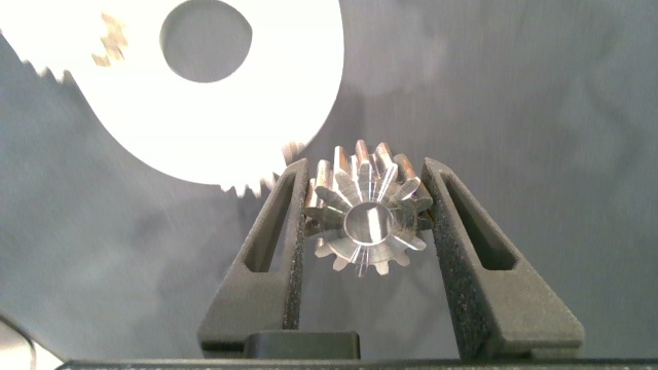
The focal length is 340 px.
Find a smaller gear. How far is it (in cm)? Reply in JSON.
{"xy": [368, 196], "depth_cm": 10.2}
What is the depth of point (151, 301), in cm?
20.7
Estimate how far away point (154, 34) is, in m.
0.163
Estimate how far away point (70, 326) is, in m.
0.209
